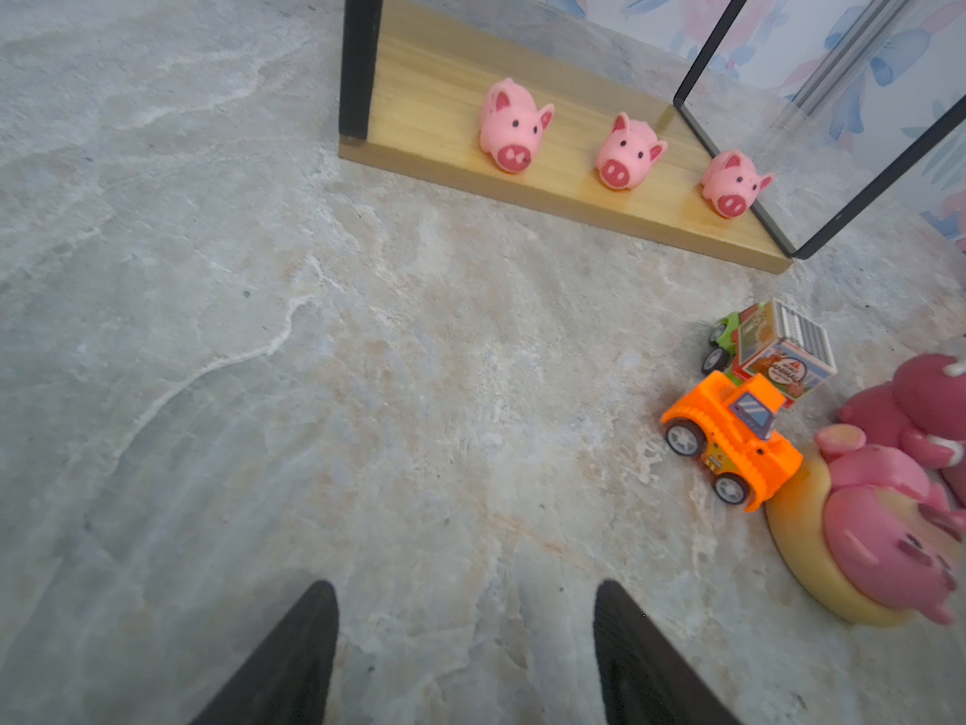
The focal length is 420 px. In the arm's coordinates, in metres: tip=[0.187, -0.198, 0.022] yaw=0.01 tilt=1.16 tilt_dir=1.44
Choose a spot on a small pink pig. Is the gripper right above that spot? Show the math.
Small pink pig: at (514, 124)
Going straight down, the gripper lands at: (441, 619)
Gap right in the image ~ 0.022 m
Gap up in the image ~ 0.192 m
Image right, in the arm's axes = (cos(yaw), sin(yaw)) = (cos(0.01), sin(0.01)) = (1.000, 0.010)
Image up, in the arm's axes = (-sin(yaw), cos(yaw)) = (-0.010, 1.000)
Move = gap right * image right + gap up * image up = 0.022 * (1.000, 0.010) + 0.192 * (-0.010, 1.000) = (0.020, 0.192) m
Goal = tip + move = (0.187, -0.198) + (0.020, 0.192) = (0.207, -0.006) m
Length of the move = sqrt(0.020**2 + 0.192**2) = 0.193 m
Lined up (within 0.02 m)? 0.193 >= 0.02, so no
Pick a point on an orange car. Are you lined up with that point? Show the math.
Orange car: at (719, 422)
Going straight down, the gripper lands at: (441, 619)
Gap right in the image ~ 0.098 m
Gap up in the image ~ 0.058 m
Image right, in the arm's axes = (cos(yaw), sin(yaw)) = (cos(0.01), sin(0.01)) = (1.000, 0.010)
Image up, in the arm's axes = (-sin(yaw), cos(yaw)) = (-0.010, 1.000)
Move = gap right * image right + gap up * image up = 0.098 * (1.000, 0.010) + 0.058 * (-0.010, 1.000) = (0.097, 0.059) m
Goal = tip + move = (0.187, -0.198) + (0.097, 0.059) = (0.284, -0.139) m
Length of the move = sqrt(0.097**2 + 0.059**2) = 0.114 m
Lined up (within 0.02 m)? 0.114 >= 0.02, so no
